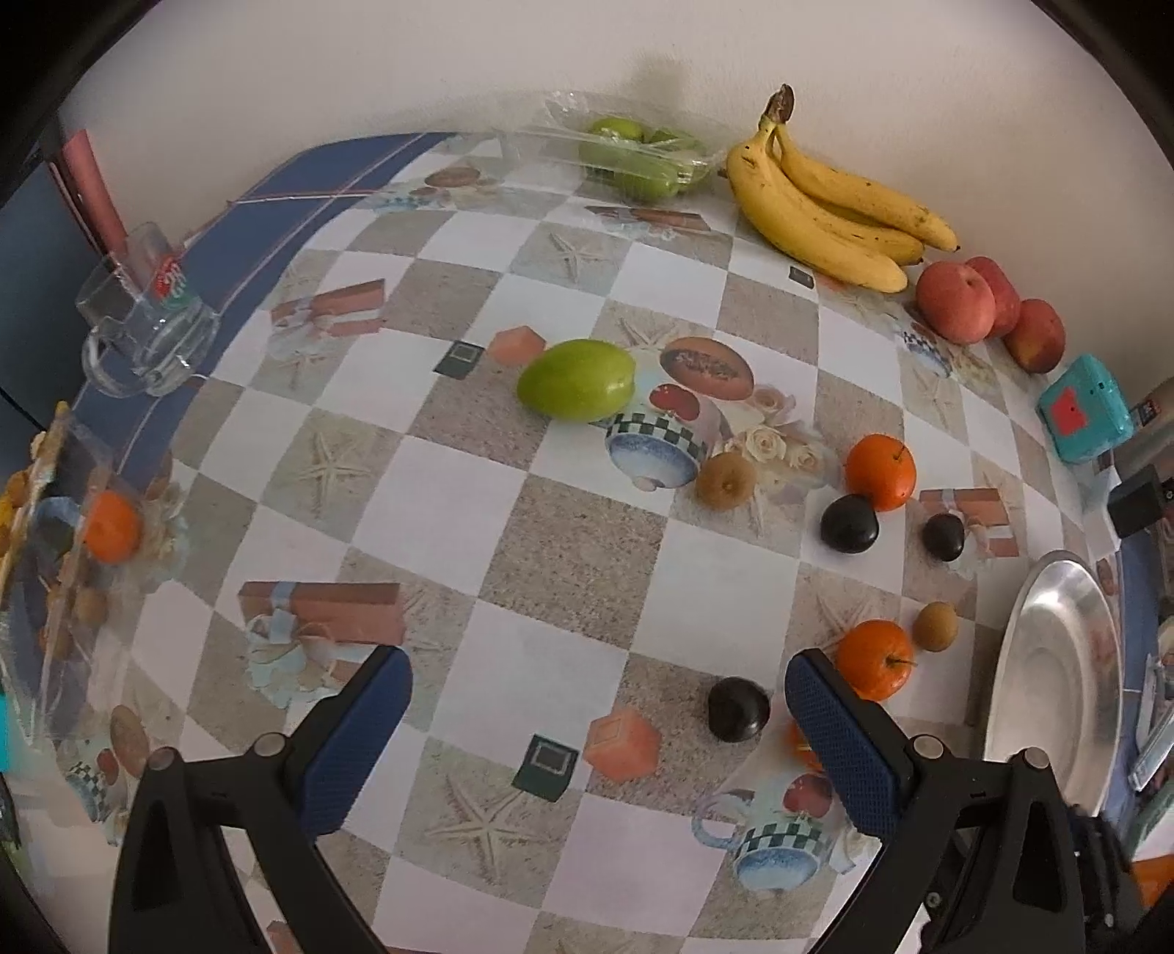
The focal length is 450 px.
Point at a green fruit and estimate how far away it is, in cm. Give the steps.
Position in the image: (585, 379)
Endpoints: (521, 374), (633, 384)
Size in the image = sqrt((633 - 521)^2 + (384 - 374)^2) = 112 px
Physical size ≈ 5.1 cm
Distance from the camera = focal length * physical size / size in the image = 450 * 5.1 / 112 = 20.5 cm
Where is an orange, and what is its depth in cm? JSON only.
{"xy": [878, 468], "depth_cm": 18.7}
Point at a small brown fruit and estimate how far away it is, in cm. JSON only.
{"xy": [935, 627], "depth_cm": 17.0}
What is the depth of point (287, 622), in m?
0.170
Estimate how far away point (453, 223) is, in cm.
26.7
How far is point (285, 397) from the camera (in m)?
0.213
